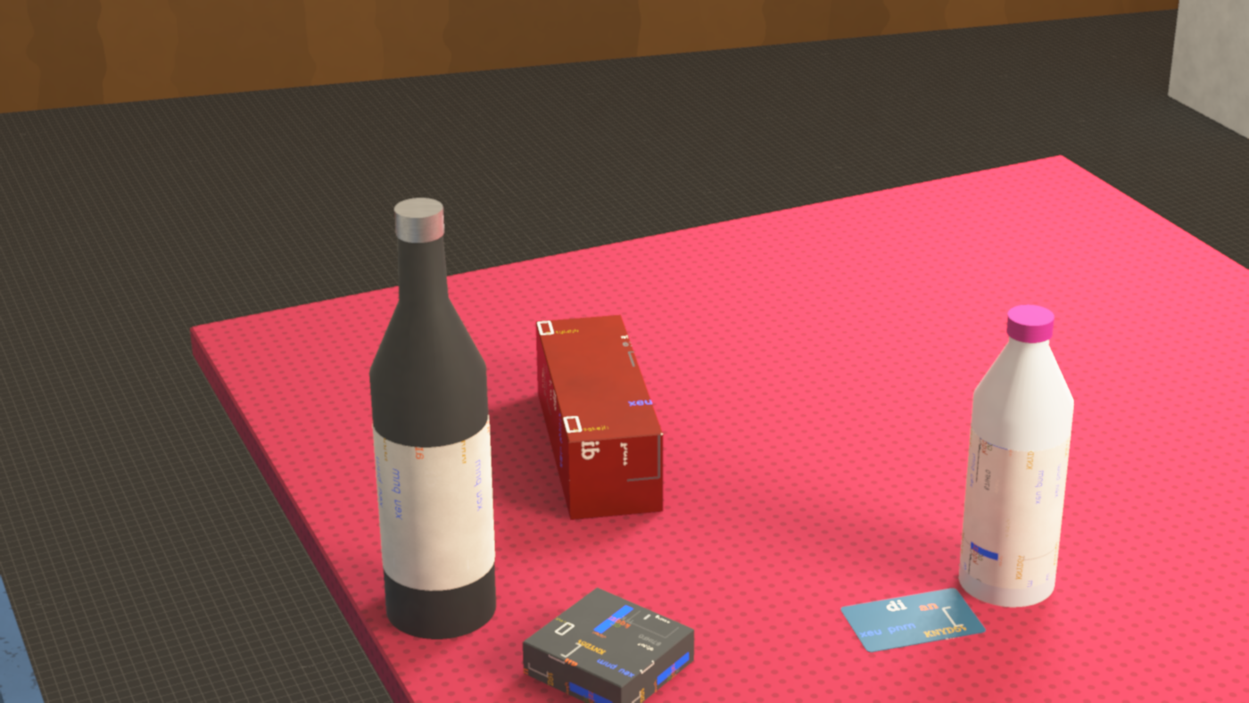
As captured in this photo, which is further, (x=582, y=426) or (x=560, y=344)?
(x=560, y=344)

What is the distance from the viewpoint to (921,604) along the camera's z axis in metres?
1.47

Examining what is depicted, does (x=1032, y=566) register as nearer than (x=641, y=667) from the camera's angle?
No

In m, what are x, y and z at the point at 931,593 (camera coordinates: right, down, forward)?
(0.213, 0.168, 1.480)

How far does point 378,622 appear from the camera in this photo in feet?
4.78

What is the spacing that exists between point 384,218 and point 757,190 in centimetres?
74.9

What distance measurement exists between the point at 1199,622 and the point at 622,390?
448 millimetres

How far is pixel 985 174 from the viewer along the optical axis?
2125mm

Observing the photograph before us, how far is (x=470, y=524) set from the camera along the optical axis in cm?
140.6

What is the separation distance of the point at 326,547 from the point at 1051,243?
792 mm

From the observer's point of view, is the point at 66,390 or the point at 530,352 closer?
the point at 530,352

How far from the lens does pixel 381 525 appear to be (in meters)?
1.42

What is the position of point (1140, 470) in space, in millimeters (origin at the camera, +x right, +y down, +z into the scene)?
(393, 91, 1624)

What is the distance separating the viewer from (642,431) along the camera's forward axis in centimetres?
154.8

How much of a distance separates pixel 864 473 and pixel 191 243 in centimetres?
268.3

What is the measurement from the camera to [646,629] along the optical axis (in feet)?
4.60

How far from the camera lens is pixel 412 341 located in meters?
1.35
